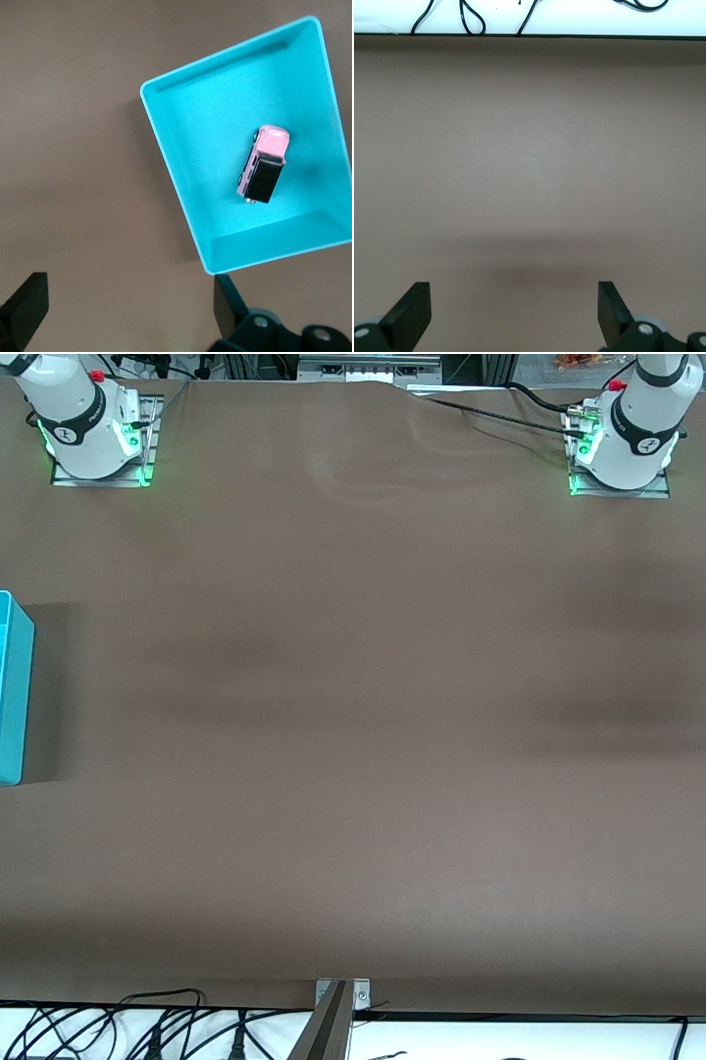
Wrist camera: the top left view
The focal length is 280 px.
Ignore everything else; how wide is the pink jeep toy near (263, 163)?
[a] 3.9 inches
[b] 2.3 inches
[b]
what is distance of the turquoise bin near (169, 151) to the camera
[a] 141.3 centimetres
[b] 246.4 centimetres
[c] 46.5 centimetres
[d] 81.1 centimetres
[c]
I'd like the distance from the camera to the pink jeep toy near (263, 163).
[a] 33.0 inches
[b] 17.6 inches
[b]
